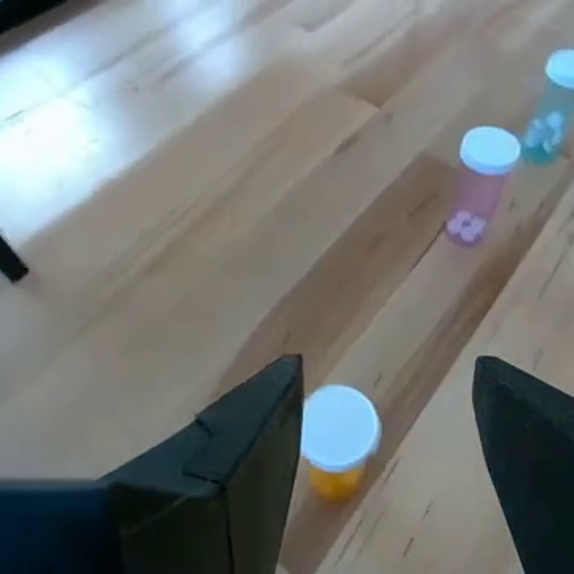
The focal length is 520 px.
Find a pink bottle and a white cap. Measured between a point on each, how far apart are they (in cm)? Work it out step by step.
Pink bottle: at (491, 149), depth ≈ 23.3 cm
White cap: at (338, 420), depth ≈ 16.5 cm
Offset across the image ≈ 12.5 cm
Depth offset = 23.3 - 16.5 = 6.8 cm
Straight-line distance = sqrt(offset across the image^2 + depth offset^2) = sqrt(12.5^2 + 6.8^2) = 14.2 cm
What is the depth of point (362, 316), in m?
0.26
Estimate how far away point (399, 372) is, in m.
0.24
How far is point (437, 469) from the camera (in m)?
0.22
